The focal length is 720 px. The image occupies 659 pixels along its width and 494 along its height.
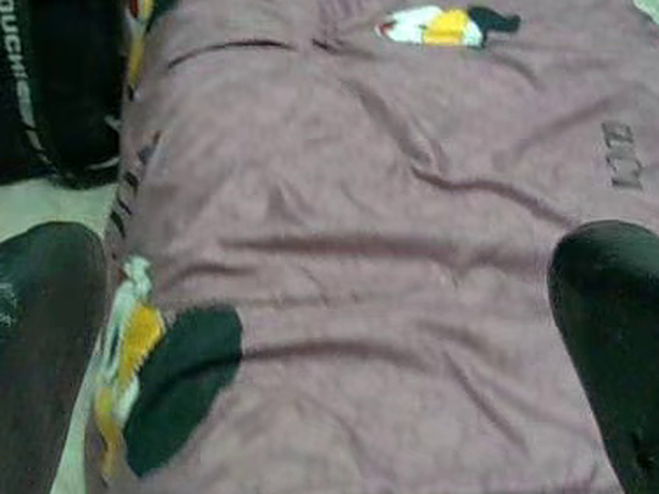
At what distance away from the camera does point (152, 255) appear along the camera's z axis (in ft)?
1.57

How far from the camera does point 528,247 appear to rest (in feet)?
1.47

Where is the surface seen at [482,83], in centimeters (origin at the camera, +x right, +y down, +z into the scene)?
(12.7, -13.7, 59.7)

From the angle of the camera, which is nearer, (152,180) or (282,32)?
(152,180)

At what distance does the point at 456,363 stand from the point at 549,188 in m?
0.18

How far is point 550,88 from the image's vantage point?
59.9 cm

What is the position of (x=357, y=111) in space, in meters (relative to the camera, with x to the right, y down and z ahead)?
(0.021, -0.105, 0.552)

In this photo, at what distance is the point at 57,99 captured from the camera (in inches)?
38.99

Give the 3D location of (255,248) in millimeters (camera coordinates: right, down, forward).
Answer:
(-46, 1, 443)

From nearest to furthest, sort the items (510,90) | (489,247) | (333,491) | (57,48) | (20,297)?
(20,297) → (333,491) → (489,247) → (510,90) → (57,48)

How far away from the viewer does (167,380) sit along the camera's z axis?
39.9 centimetres

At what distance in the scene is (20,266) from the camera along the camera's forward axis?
76 mm

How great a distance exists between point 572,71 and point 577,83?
0.064 feet

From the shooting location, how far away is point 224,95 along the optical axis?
564mm

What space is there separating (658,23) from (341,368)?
2.010ft

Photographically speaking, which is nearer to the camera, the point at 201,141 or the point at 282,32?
the point at 201,141

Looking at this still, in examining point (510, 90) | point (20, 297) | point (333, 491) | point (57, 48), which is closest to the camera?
point (20, 297)

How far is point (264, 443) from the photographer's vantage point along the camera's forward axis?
1.155 feet

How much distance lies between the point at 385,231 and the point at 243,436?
158 millimetres

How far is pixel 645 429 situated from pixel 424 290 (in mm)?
337

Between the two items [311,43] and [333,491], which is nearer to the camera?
[333,491]

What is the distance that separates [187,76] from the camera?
59.6cm

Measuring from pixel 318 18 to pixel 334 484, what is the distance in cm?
46.7
